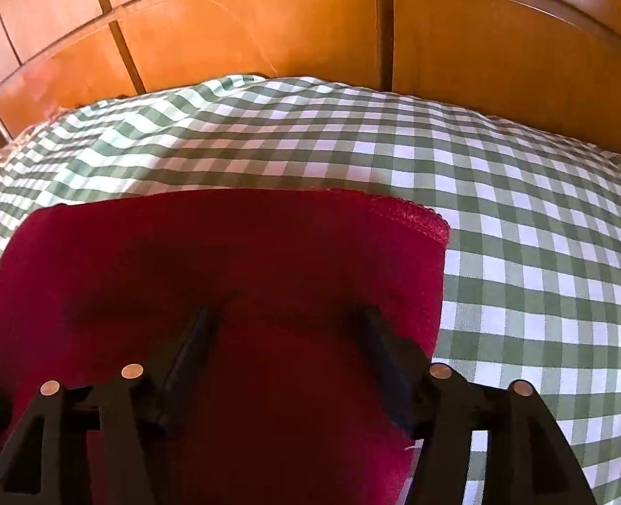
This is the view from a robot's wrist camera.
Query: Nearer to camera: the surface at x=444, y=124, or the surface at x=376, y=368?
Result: The surface at x=376, y=368.
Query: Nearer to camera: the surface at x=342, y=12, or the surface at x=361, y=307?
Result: The surface at x=361, y=307.
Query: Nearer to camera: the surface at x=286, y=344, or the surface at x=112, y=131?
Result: The surface at x=286, y=344.
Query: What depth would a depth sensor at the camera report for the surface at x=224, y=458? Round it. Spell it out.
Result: Eight centimetres.
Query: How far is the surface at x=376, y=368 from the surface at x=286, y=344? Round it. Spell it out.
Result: Three centimetres.
